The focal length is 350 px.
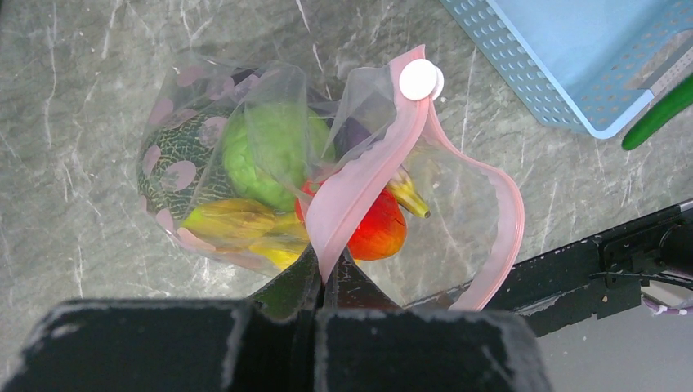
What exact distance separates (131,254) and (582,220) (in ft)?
1.755

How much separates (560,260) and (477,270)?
4.40 inches

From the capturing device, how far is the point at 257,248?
0.230m

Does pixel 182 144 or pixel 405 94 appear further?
pixel 182 144

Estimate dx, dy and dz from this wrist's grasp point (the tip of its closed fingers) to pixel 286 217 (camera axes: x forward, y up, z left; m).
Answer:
(0.065, 0.006, 0.030)

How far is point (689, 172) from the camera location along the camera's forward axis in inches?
17.56

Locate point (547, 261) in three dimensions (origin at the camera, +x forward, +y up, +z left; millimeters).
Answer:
(447, -81, -259)

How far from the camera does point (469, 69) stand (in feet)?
1.241

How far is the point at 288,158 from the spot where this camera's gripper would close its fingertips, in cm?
7.9

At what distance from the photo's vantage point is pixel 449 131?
39.1cm

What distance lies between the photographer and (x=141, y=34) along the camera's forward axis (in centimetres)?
33.1

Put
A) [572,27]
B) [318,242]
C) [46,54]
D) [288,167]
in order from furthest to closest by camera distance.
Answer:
1. [572,27]
2. [46,54]
3. [288,167]
4. [318,242]

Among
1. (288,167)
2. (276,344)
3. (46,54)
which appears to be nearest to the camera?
(276,344)

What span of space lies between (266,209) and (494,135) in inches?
11.61

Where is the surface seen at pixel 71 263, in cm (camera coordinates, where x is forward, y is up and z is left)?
(37.3, -7.0, 29.3)

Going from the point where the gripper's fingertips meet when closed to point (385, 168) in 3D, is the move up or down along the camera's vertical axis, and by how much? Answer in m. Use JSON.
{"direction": "up", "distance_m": 0.028}

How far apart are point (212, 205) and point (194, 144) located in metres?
0.050

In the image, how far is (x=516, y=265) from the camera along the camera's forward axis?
1.458ft

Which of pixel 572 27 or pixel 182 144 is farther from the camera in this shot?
pixel 572 27

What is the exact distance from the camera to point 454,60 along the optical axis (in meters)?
0.374

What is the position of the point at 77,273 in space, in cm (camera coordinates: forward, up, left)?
(37.6, -8.1, 29.0)

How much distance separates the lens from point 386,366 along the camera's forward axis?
0.100 feet

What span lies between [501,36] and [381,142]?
25.3 centimetres

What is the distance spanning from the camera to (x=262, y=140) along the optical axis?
218mm

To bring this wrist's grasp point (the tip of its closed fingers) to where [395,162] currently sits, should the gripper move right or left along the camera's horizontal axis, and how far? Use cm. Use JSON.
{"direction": "right", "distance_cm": 2.4}

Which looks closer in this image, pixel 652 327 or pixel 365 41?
pixel 365 41

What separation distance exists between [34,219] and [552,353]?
2.122 feet
